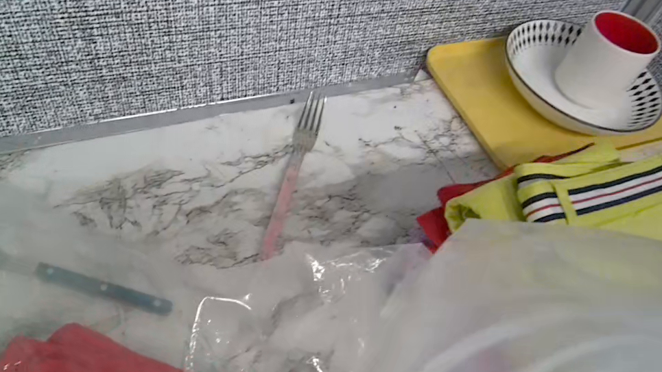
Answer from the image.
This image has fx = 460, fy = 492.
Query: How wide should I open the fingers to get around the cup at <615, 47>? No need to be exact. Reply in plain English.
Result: From the image, the width of the cup at <615, 47> is estimated at 8 cm.
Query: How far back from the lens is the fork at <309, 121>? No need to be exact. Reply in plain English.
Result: From the lens, the fork at <309, 121> is about 51 cm away.
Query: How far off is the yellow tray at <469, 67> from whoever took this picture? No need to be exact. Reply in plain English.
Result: Measured from the camera, the yellow tray at <469, 67> is 60 cm away.
